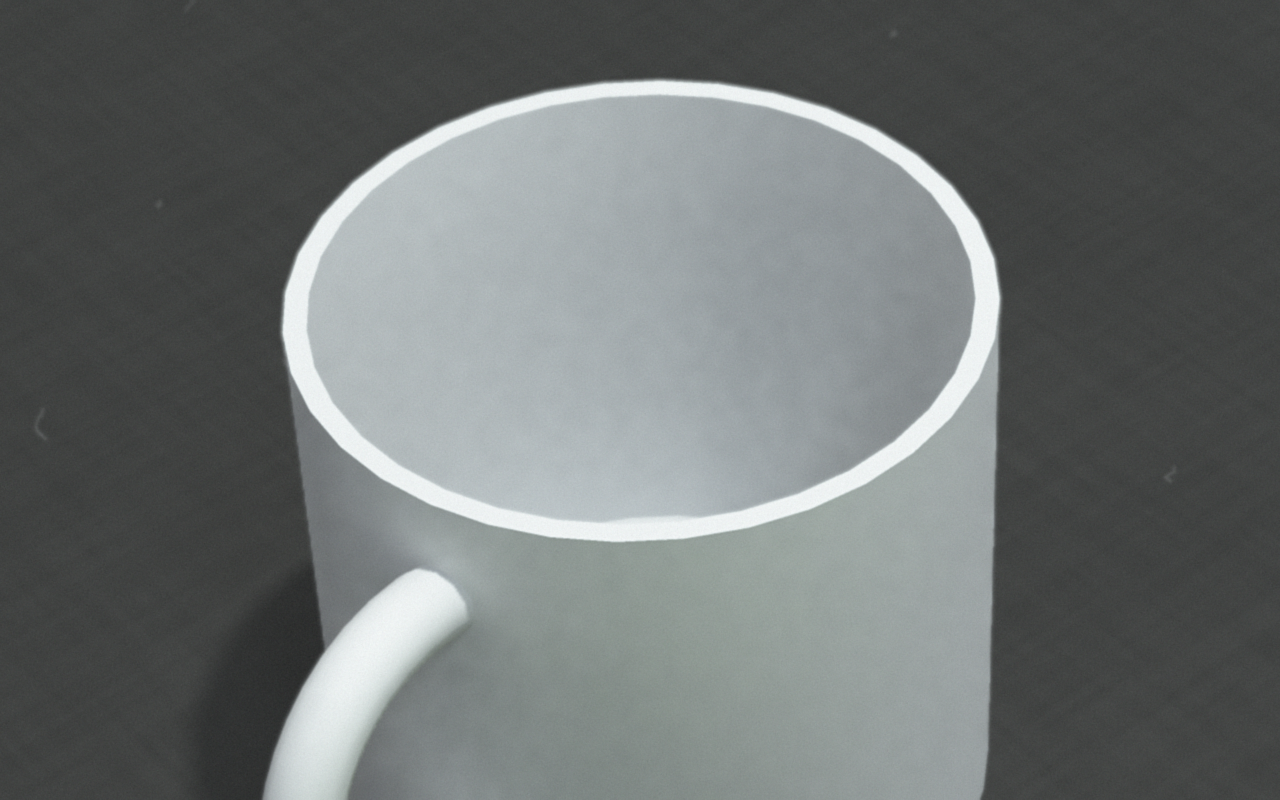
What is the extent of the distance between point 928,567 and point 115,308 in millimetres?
188

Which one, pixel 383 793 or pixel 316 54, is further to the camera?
pixel 316 54

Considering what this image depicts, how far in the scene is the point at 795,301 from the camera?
544 mm

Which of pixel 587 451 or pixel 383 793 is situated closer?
pixel 383 793

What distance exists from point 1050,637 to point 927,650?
0.069m

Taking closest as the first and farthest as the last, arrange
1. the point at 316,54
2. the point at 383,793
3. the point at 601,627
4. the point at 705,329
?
the point at 601,627 < the point at 383,793 < the point at 705,329 < the point at 316,54

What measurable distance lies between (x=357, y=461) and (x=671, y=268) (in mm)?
87

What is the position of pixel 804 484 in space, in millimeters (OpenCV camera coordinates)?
(24, 12, 567)

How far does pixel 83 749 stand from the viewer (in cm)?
55.3

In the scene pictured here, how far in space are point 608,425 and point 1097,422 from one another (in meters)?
0.081

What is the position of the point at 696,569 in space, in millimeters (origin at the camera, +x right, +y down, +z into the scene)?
(7, 20, 465)

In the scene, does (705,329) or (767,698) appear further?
(705,329)

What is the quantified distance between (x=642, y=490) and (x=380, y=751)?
8.0 centimetres

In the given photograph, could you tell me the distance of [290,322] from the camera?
494mm

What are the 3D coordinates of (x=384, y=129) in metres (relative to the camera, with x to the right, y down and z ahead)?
(-0.043, -0.046, 0.660)

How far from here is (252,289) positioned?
2.063 ft

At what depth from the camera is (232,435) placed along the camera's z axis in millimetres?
602

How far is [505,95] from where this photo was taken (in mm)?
665

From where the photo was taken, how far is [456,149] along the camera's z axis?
0.523 meters

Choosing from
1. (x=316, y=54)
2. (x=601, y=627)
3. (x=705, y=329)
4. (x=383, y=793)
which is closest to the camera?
(x=601, y=627)

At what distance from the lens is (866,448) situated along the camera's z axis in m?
0.553

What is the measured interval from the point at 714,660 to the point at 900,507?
2.9 centimetres

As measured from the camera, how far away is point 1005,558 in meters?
0.575
